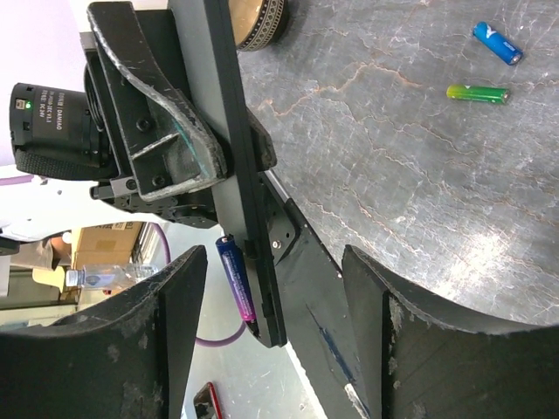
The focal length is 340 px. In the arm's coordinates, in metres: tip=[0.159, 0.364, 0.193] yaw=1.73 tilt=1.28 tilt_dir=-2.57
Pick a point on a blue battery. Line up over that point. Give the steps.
Blue battery: at (484, 32)
Where the gripper would land: (272, 251)
Error right in the image ≈ 0.040 m
Error up in the image ≈ 0.163 m
Image right, in the arm's axes = (cos(yaw), sin(yaw)) = (cos(1.73), sin(1.73)) = (-0.159, 0.987)
Image up, in the arm's axes = (-sin(yaw), cos(yaw)) = (-0.987, -0.159)
Move = error right × image right + error up × image up = 0.040 × (-0.159, 0.987) + 0.163 × (-0.987, -0.159) = (-0.167, 0.014) m
Target = tip + move = (0.159, 0.364) + (-0.167, 0.014) = (-0.008, 0.378) m
Length of the move = √((-0.167)² + 0.014²) = 0.168 m
Lined up already (within 0.02 m)? 0.168 ≥ 0.02, so no
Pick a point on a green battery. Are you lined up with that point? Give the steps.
Green battery: at (495, 95)
Where the gripper would land: (272, 251)
Error right in the image ≈ 0.040 m
Error up in the image ≈ 0.113 m
Image right, in the arm's axes = (cos(yaw), sin(yaw)) = (cos(1.73), sin(1.73)) = (-0.159, 0.987)
Image up, in the arm's axes = (-sin(yaw), cos(yaw)) = (-0.987, -0.159)
Move = error right × image right + error up × image up = 0.040 × (-0.159, 0.987) + 0.113 × (-0.987, -0.159) = (-0.118, 0.022) m
Target = tip + move = (0.159, 0.364) + (-0.118, 0.022) = (0.041, 0.386) m
Length of the move = √((-0.118)² + 0.022²) = 0.120 m
Lined up (within 0.02 m)? 0.120 ≥ 0.02, so no
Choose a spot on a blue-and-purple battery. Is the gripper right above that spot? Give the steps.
Blue-and-purple battery: at (230, 253)
Where the gripper would land: (272, 251)
Error right in the image ≈ -0.011 m
Error up in the image ≈ -0.001 m
Image right, in the arm's axes = (cos(yaw), sin(yaw)) = (cos(1.73), sin(1.73)) = (-0.159, 0.987)
Image up, in the arm's axes = (-sin(yaw), cos(yaw)) = (-0.987, -0.159)
Move = error right × image right + error up × image up = -0.011 × (-0.159, 0.987) + (-0.001) × (-0.987, -0.159) = (0.003, -0.011) m
Target = tip + move = (0.159, 0.364) + (0.003, -0.011) = (0.162, 0.353) m
Length of the move = √(0.003² + (-0.011)²) = 0.011 m
Lined up (within 0.02 m)? 0.011 < 0.02, so yes
